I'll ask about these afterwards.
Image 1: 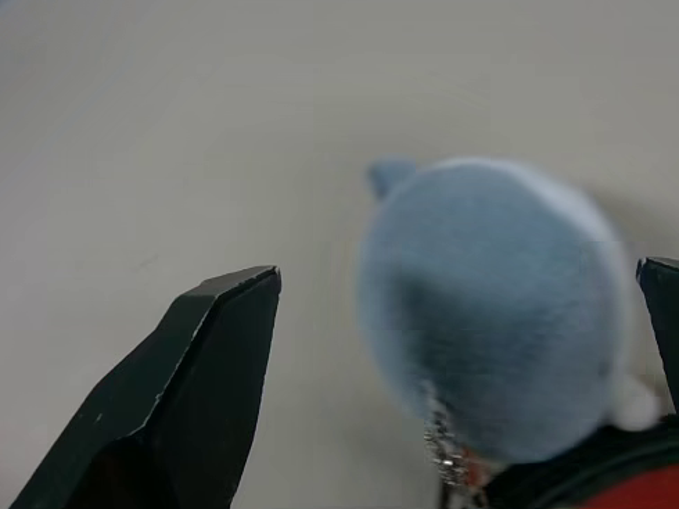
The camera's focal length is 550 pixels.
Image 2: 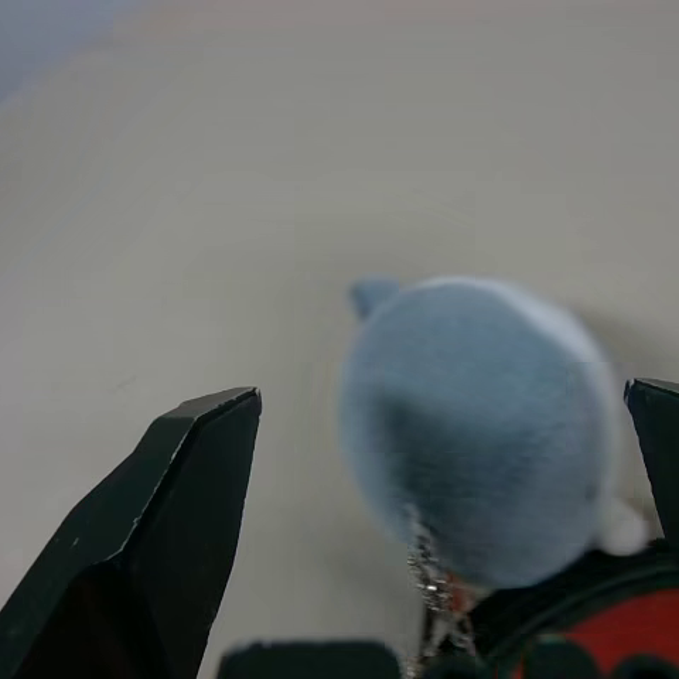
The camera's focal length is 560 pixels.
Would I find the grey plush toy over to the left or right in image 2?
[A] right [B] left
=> [A] right
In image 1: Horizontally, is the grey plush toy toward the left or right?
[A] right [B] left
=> [A] right
